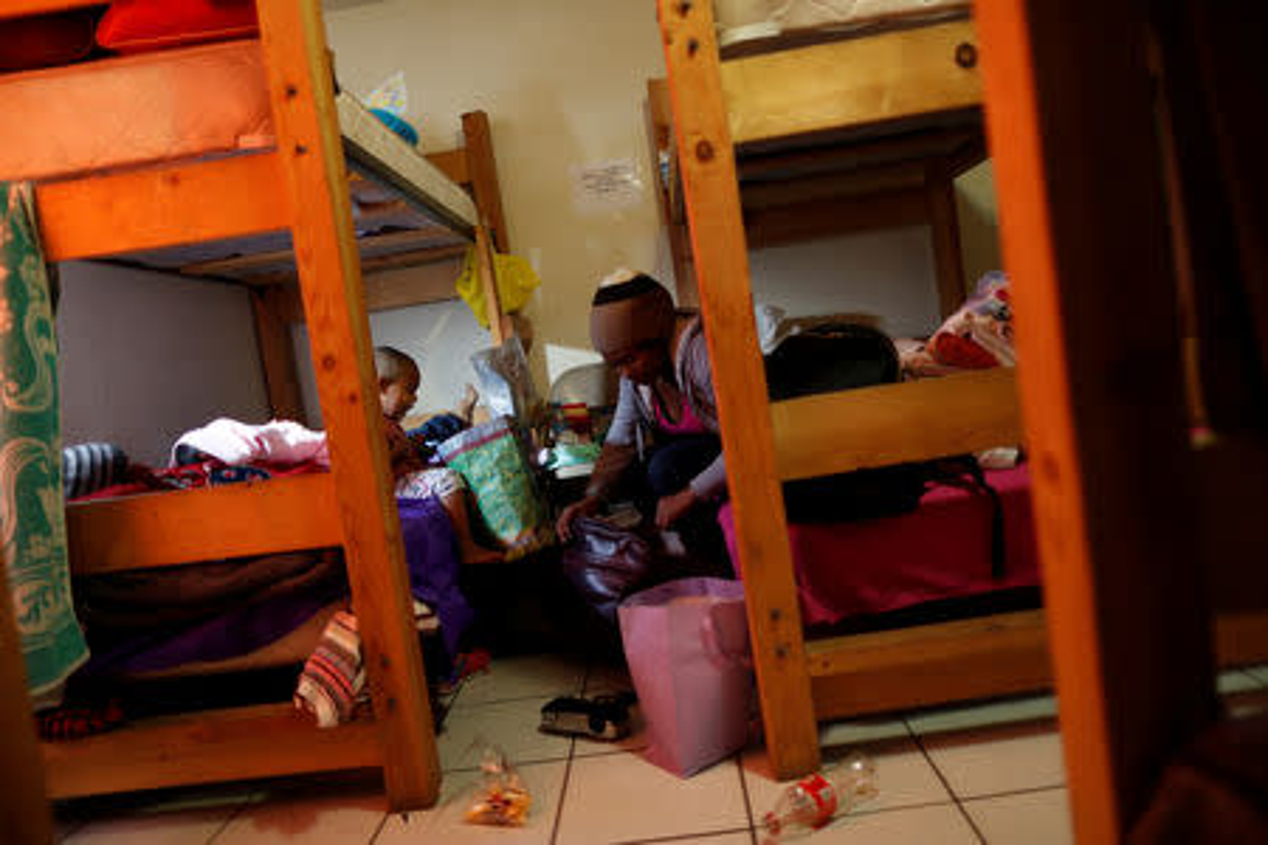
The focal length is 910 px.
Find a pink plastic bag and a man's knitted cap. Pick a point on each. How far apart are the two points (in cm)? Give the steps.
Pink plastic bag: pixel (691, 668), depth ~ 204.9 cm
Man's knitted cap: pixel (629, 314), depth ~ 267.4 cm
Difference in the image plane ~ 88.9 cm
Depth difference = 267.4 - 204.9 = 62.5 cm
Straight-line distance = sqrt(difference in the image plane**2 + depth difference**2) = sqrt(88.9**2 + 62.5**2) = 108.7 cm
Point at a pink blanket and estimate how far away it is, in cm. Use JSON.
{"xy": [911, 553], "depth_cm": 216.4}
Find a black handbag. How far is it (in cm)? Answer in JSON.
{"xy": [612, 561], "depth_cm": 263.0}
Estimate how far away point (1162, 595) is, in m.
0.92
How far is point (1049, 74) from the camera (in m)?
0.91
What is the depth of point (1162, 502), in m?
0.92
